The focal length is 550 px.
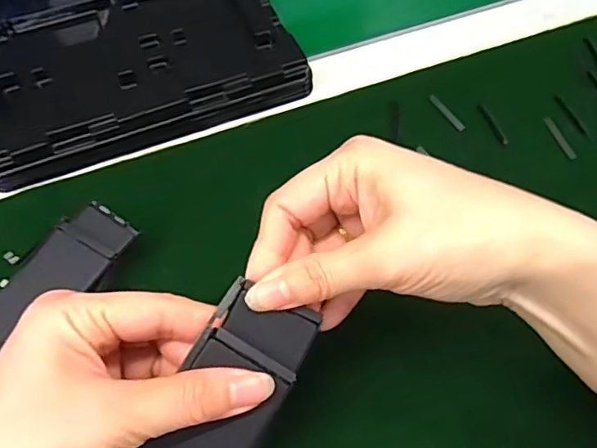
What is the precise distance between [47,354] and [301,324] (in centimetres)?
9.6

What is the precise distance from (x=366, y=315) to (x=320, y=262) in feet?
0.263

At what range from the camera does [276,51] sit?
38.0cm

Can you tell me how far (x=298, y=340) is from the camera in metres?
0.226

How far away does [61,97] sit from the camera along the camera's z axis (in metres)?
0.361

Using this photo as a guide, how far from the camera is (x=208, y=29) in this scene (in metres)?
0.393

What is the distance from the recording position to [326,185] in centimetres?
21.9

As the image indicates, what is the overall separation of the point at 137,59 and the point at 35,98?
0.072 m

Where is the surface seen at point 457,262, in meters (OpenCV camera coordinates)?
(0.055, 0.013, 0.190)

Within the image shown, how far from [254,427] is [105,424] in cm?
6.0

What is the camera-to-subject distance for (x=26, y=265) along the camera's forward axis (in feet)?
0.972

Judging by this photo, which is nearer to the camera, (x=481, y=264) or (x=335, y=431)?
(x=481, y=264)

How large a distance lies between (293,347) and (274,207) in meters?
0.058

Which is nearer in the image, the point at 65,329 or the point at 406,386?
the point at 65,329

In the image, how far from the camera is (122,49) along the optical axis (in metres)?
0.384

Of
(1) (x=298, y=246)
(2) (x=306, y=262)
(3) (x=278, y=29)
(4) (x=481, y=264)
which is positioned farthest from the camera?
(3) (x=278, y=29)

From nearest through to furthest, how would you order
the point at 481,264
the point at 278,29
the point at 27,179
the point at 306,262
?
the point at 481,264, the point at 306,262, the point at 27,179, the point at 278,29

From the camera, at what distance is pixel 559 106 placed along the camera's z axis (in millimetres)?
374

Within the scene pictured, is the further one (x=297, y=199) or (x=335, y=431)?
(x=335, y=431)

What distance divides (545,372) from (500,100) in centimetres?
19.9

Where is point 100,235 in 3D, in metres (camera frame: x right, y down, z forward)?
(-0.109, 0.007, 0.302)

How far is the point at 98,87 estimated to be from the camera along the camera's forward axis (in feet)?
1.193

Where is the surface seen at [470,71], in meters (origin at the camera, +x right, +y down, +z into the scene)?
(0.124, -0.110, 0.396)
